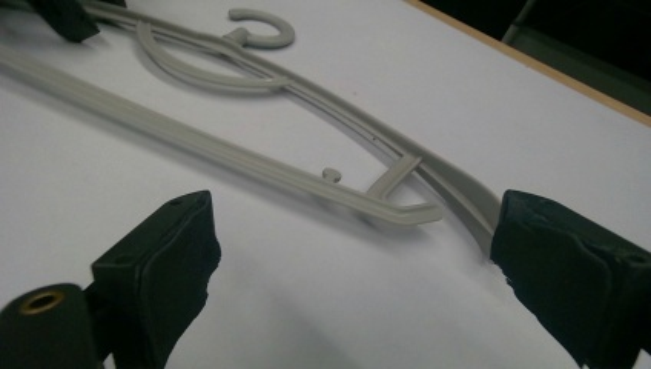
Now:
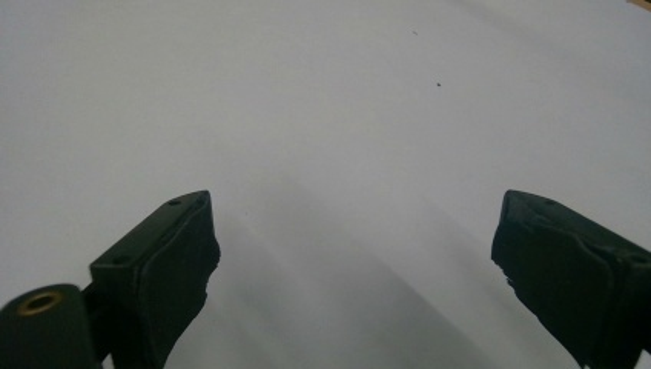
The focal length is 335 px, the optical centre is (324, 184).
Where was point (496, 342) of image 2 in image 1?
[418, 356]
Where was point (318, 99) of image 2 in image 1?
[270, 153]
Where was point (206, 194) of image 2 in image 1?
on the gripper
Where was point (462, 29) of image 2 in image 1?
[394, 89]
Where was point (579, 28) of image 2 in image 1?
[489, 87]
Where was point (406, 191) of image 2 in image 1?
[345, 232]
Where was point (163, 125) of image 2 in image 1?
[130, 181]
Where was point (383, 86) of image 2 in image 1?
[326, 141]
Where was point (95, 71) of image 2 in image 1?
[65, 132]
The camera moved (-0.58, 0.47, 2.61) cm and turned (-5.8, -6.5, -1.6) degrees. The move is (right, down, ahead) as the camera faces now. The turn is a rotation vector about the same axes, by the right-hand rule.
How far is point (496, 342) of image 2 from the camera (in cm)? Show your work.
Same point in image 1: (418, 356)
Lens distortion: small
With the camera's turn undone = (418, 356) rotated by (5.8, 6.5, 1.6) degrees = (451, 324)
Disparity in x = 451 − 496 = -45 px
Pixels from centre = 451 − 324 = 127 px
Depth = (focal length × move right − pixels from centre × move ahead) / disparity = (335 × (-0.58) − 127 × 2.61) / (-45) = (-194.3 − 331.47) / (-45) = -525.77 / (-45) = 11.7 cm
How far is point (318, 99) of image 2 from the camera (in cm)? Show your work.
Same point in image 1: (270, 153)
Lens distortion: small
With the camera's turn undone = (270, 153) rotated by (5.8, 6.5, 1.6) degrees = (309, 118)
Disparity in y = 118 − 99 = 19 px
Pixels from centre = 118 − 184 = -66 px
Depth = (focal length × move down − pixels from centre × move ahead) / disparity = (335 × 0.47 − (-66) × 2.61) / 19 = (157.45 − (-172.26)) / 19 = 329.71 / 19 = 17.4 cm
